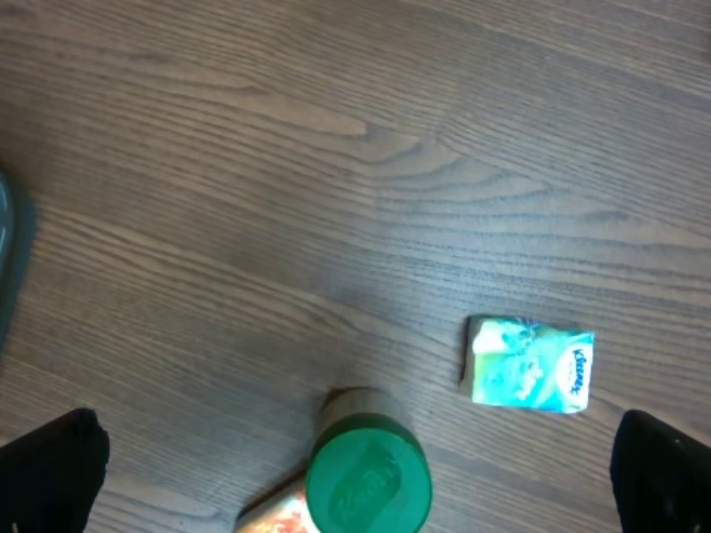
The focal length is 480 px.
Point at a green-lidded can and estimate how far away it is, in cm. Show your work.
Pixel: (369, 483)
Opposite edges: (311, 460), (425, 460)
Span in pixels = 425 - 311 = 114 px
Real span: about 5.7 cm
Distance = focal length * real span / span in pixels = 480 * 5.7 / 114 = 24.0 cm
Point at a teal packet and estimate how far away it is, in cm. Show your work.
Pixel: (531, 360)
Opposite edges: (466, 357), (590, 371)
Span in pixels = sqrt((590 - 466)^2 + (371 - 357)^2) = 125 px
Real span: about 7.5 cm
Distance = focal length * real span / span in pixels = 480 * 7.5 / 125 = 28.8 cm
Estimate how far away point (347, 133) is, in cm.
32.7
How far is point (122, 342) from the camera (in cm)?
33.0
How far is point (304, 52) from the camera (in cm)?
32.8
